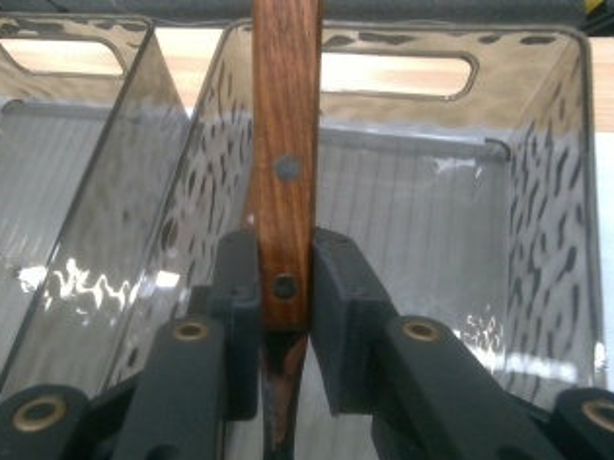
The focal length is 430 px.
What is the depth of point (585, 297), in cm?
13.6
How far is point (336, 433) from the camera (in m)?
0.195
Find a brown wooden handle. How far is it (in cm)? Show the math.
Position in the image: (275, 178)
Edges: (256, 165), (314, 165)
Apparent size = 314 - 256 = 58 px
True size ≈ 1.1 cm
Distance from the camera = focal length · true size / apparent size = 430 · 1.1 / 58 = 8.2 cm
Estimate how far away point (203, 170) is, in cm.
20.3
